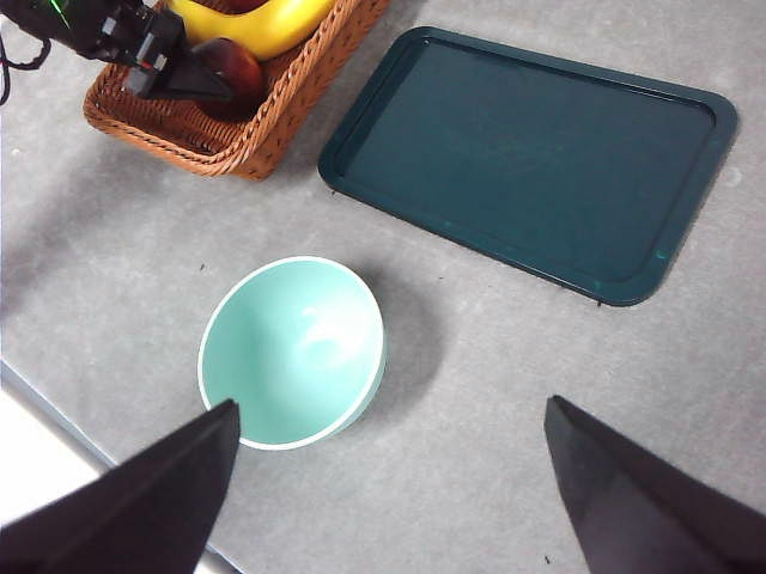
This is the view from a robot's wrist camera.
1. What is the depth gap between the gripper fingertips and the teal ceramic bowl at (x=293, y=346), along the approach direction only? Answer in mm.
236
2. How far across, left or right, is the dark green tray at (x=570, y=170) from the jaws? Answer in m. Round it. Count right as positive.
+0.12
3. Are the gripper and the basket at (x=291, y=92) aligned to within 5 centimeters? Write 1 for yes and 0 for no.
0
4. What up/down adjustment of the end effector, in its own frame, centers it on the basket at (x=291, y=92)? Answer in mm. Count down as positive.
-60
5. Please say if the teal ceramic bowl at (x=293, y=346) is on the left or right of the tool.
left
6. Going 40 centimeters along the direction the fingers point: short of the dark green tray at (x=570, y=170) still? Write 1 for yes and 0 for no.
0
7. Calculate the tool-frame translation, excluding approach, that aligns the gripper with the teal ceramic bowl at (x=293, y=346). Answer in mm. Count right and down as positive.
(-70, +106)
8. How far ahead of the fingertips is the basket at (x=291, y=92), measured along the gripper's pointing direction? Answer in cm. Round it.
32
